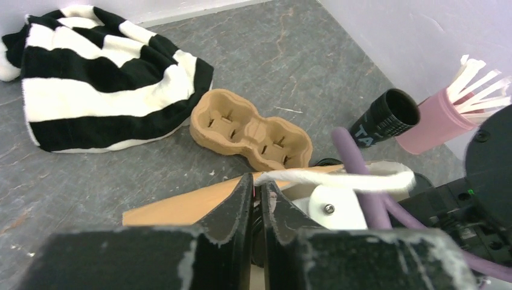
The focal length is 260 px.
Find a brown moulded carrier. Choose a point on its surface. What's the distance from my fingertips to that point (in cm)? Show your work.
Where the fingertips would meet: pixel (256, 178), depth ≈ 14.9 cm
Brown moulded carrier: pixel (230, 129), depth ≈ 47.9 cm
Ahead = object depth − fingertip depth = 47.9 − 14.9 = 33.0 cm
Right of the fingertips ≈ -5.3 cm
Down from the fingertips ≈ -4.8 cm
Total distance = √(ahead² + right² + down²) = √(33.0² + (-5.3)² + (-4.8)²) = 33.8 cm
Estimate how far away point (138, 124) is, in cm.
40.2
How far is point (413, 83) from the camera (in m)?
0.754
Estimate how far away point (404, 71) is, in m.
0.760
